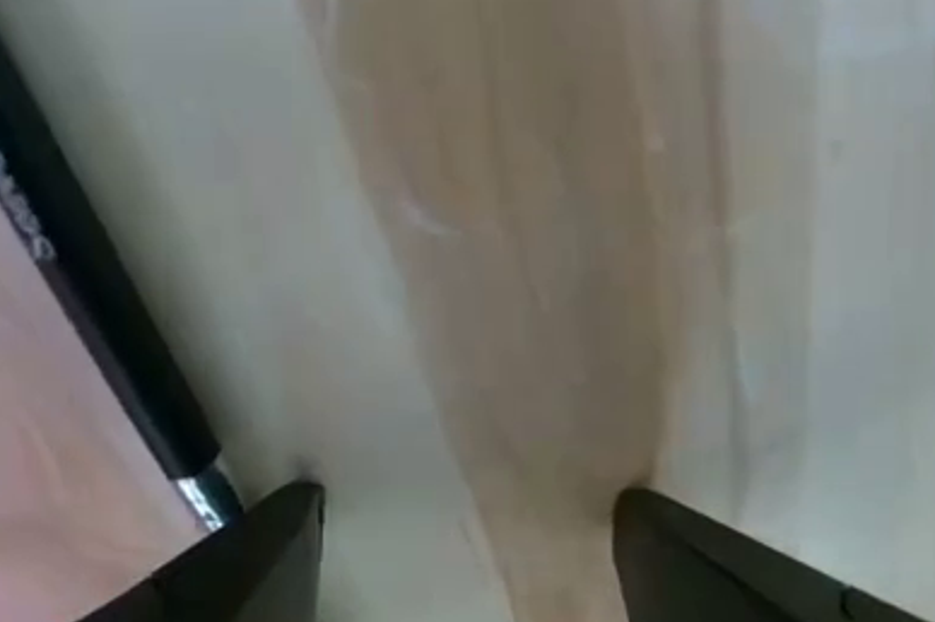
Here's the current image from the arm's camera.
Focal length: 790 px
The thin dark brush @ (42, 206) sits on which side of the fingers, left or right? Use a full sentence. Relative to the gripper, the thin dark brush @ (42, 206) is on the left.
